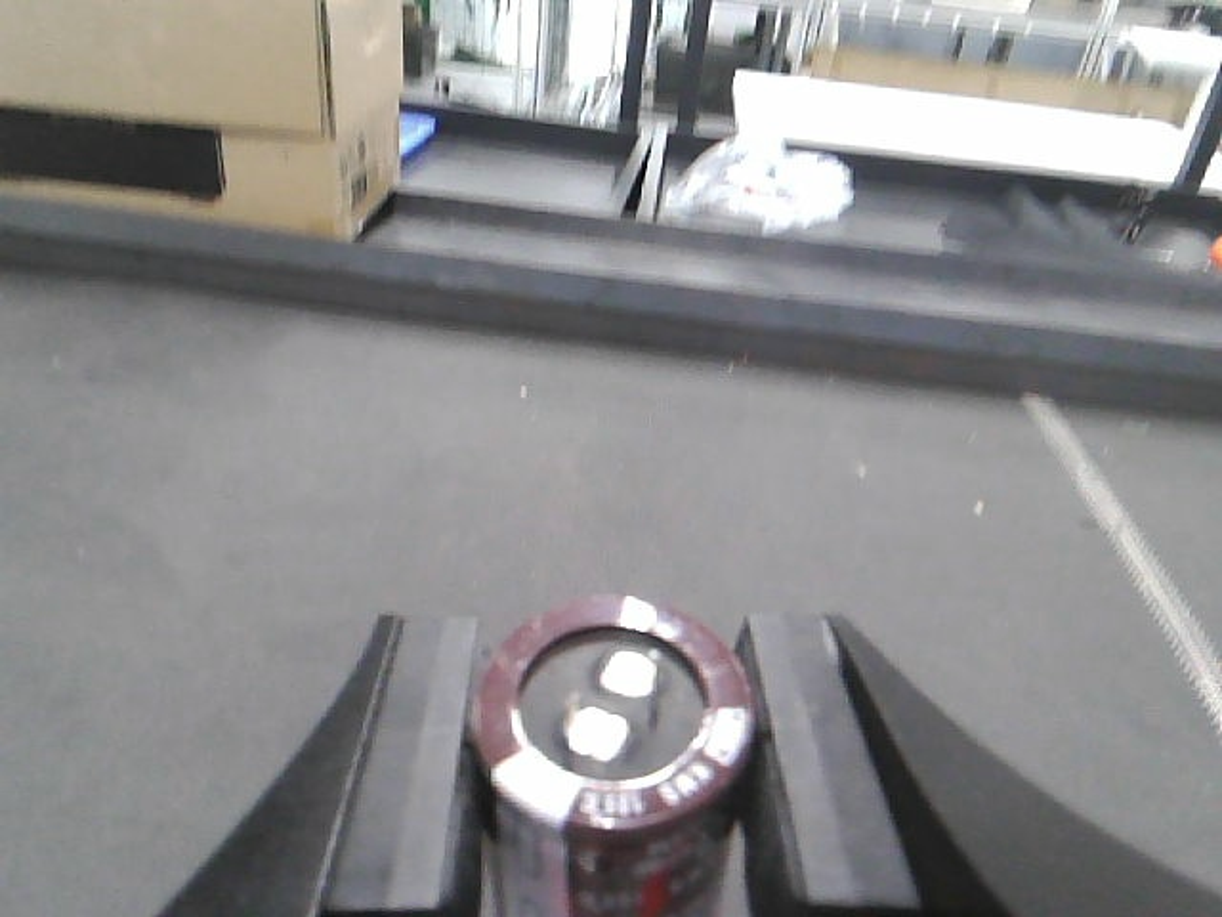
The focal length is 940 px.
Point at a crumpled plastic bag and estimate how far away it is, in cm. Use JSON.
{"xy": [764, 182], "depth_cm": 156.8}
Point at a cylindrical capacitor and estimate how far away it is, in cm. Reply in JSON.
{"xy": [611, 734], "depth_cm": 9.5}
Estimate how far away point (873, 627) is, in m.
0.632
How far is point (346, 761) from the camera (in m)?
0.086
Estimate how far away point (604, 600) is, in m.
0.111
